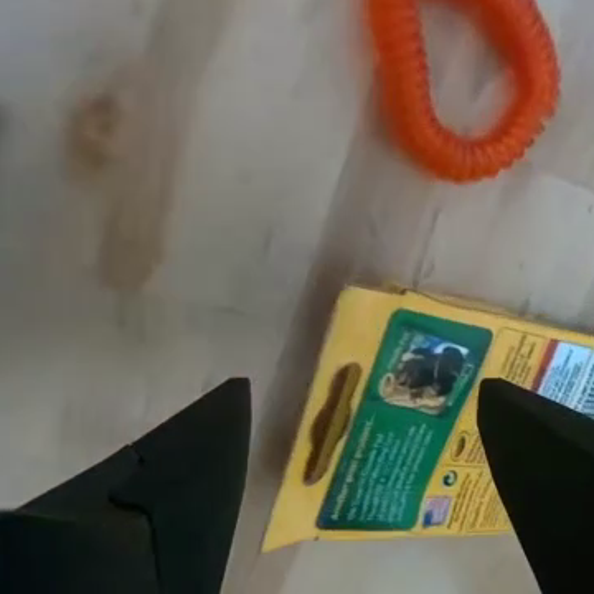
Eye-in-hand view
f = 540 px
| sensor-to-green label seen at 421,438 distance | 14.4 cm |
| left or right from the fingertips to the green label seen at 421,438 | Right |
